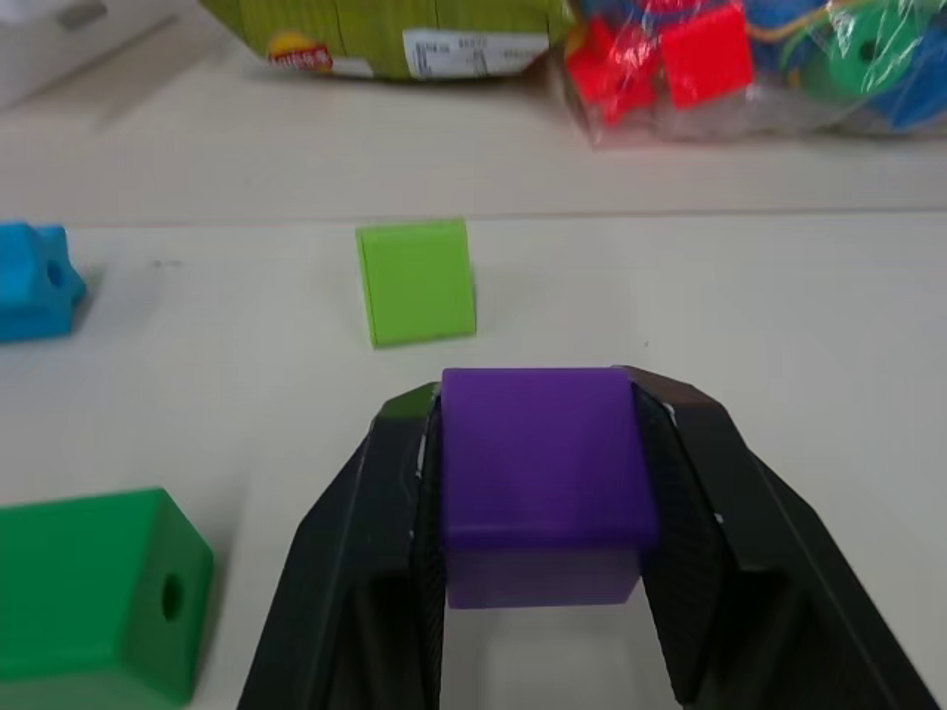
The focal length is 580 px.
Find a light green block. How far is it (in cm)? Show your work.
Pixel: (418, 277)
Endpoints: (410, 223), (425, 341)
Apparent size = sqrt((425 - 410)^2 + (341 - 223)^2) = 119 px
True size ≈ 3.2 cm
Depth = focal length * true size / apparent size = 580 * 3.2 / 119 = 15.6 cm
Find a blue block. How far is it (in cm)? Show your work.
Pixel: (31, 280)
Endpoints: (42, 227), (42, 337)
Apparent size = 337 - 227 = 110 px
True size ≈ 3.2 cm
Depth = focal length * true size / apparent size = 580 * 3.2 / 110 = 16.9 cm
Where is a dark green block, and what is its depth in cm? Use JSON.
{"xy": [92, 593], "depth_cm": 8.2}
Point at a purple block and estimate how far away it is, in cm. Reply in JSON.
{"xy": [542, 475], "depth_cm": 7.6}
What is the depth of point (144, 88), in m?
0.301
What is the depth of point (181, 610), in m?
0.098
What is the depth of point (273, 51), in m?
0.293
